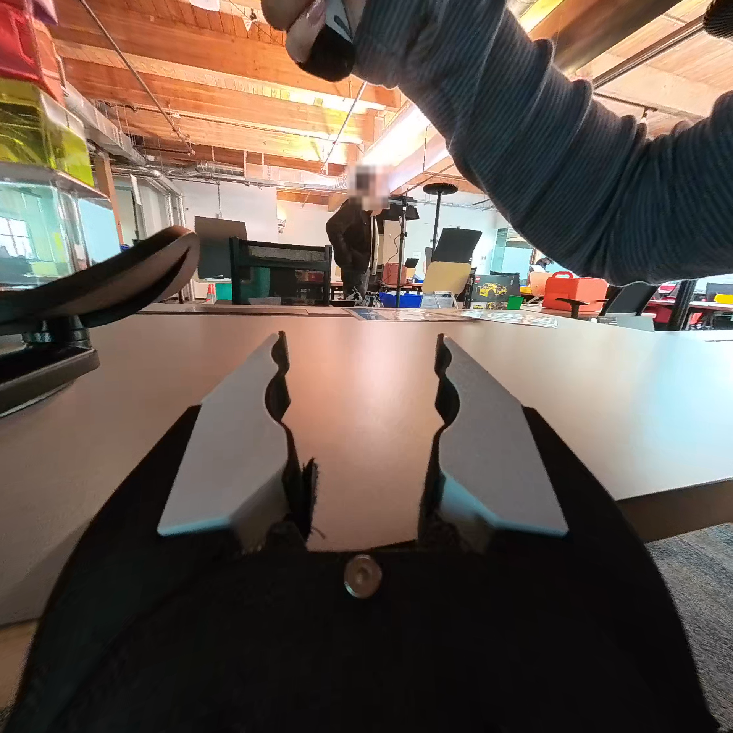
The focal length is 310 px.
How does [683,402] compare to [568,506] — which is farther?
[683,402]

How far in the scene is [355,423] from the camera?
199 mm

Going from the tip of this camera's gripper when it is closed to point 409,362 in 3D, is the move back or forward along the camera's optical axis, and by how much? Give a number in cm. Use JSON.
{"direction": "forward", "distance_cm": 19.2}

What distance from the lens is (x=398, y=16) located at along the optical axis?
0.577ft

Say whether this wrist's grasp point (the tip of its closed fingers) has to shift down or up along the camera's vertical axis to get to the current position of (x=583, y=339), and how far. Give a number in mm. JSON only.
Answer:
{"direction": "up", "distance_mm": 31}

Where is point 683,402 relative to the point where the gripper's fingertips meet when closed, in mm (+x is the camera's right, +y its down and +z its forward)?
(271, 46, 111)

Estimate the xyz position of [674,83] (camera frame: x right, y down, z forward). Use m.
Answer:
(3.861, -3.555, 3.862)

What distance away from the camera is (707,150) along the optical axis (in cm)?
19.4

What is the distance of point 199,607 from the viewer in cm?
4.7

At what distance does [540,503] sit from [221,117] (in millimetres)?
6430

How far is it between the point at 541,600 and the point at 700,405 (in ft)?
1.082

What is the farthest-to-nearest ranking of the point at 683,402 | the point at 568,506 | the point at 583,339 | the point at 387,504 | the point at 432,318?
the point at 432,318, the point at 583,339, the point at 683,402, the point at 387,504, the point at 568,506

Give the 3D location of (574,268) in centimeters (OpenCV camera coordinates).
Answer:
(18.5, -8.7, 27.4)

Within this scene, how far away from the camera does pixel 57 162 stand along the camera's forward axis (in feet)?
1.563

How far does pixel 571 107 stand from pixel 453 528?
0.291m

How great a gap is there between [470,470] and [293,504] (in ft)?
0.141

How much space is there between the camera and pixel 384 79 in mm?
208

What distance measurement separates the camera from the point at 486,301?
7.581 ft

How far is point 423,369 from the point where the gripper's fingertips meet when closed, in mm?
177

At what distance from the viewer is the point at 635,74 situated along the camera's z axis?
3710 millimetres

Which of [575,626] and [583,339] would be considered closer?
[575,626]

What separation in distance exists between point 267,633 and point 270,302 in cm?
152.1

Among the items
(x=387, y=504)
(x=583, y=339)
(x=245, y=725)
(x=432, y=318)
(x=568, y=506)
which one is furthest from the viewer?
(x=432, y=318)

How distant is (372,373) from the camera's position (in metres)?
0.299

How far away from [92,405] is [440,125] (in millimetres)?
320

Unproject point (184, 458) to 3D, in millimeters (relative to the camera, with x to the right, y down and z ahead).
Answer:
(-44, 22, 74)
